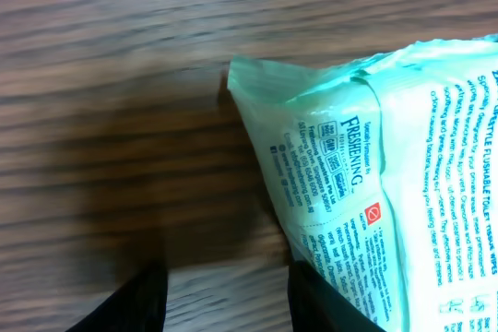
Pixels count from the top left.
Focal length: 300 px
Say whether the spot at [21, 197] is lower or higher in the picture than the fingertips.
higher
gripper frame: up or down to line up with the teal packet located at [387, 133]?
up
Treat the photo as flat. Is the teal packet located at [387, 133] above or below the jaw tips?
above
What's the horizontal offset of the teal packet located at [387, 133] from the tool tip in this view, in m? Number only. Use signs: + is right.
+0.047
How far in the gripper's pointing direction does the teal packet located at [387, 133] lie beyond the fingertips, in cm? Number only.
1.3
